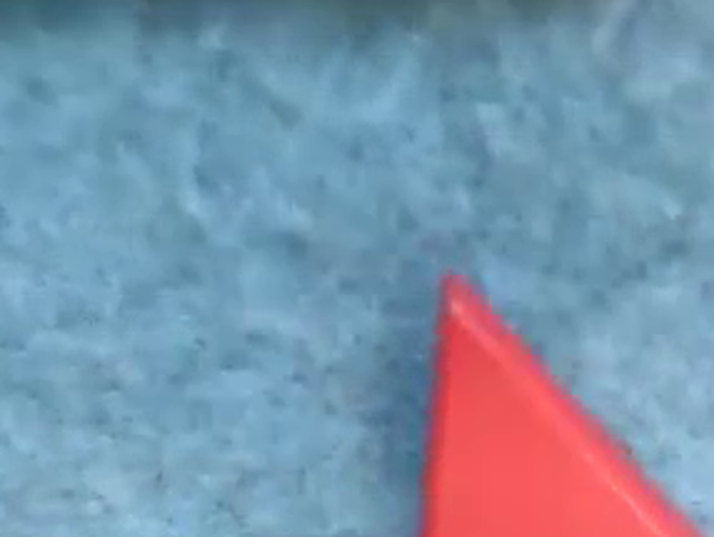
sensor-to-spot at (x=380, y=198) distance: 4.5 inches
the spot at (x=700, y=76) z-depth: 4.2 inches
lens-to-spot at (x=680, y=198) distance: 4.4 inches
the spot at (x=580, y=176) depth: 4.4 inches
the spot at (x=353, y=108) depth value: 4.4 inches
measured depth of the spot at (x=348, y=303): 4.7 inches
